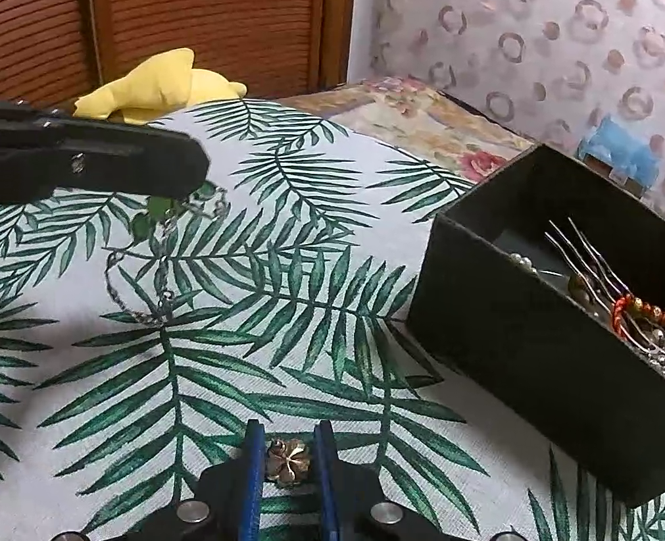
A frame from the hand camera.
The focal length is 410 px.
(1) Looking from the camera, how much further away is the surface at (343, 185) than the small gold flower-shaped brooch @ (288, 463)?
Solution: About 13.3 centimeters
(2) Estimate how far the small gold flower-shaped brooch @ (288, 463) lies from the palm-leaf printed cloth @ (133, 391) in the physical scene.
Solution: About 6.4 centimeters
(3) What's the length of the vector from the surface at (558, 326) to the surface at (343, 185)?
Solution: About 16.6 centimeters
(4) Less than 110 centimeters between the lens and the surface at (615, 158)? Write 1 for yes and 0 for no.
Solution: 0
